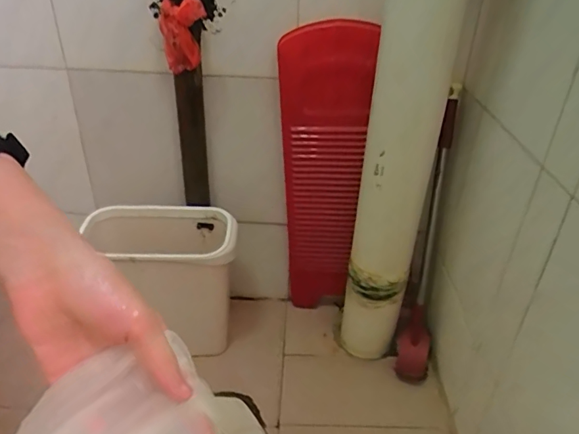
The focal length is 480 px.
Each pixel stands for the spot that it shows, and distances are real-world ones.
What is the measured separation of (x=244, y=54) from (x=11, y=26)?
0.383 meters

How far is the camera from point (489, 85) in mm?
844

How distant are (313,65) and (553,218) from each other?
0.438 meters

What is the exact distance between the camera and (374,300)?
87.7 centimetres

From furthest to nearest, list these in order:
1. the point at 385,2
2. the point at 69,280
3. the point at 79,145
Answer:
the point at 79,145, the point at 385,2, the point at 69,280

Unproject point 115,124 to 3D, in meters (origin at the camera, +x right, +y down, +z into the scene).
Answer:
(-0.316, -0.169, 0.864)

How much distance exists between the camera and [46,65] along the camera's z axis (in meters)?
0.816

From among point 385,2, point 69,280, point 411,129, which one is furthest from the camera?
point 411,129

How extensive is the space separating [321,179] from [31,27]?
1.808ft

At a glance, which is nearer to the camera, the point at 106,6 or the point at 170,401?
the point at 170,401

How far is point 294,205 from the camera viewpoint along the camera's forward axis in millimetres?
917

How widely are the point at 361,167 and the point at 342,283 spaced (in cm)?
26.4

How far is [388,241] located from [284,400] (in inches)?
14.11

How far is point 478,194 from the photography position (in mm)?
792

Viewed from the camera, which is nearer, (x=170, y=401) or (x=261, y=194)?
(x=170, y=401)

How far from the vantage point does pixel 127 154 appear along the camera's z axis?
34.74 inches

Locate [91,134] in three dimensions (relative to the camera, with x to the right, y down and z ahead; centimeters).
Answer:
(-36.3, -15.2, 87.1)

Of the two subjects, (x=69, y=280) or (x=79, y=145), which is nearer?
(x=69, y=280)

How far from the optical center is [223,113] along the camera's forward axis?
0.863 metres

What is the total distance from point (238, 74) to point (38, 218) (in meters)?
0.580

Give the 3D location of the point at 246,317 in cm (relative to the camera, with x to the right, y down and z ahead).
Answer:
(-9.4, 21.7, 102.5)

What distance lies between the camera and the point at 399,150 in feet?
2.492

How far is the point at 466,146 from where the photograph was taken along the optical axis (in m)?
0.843
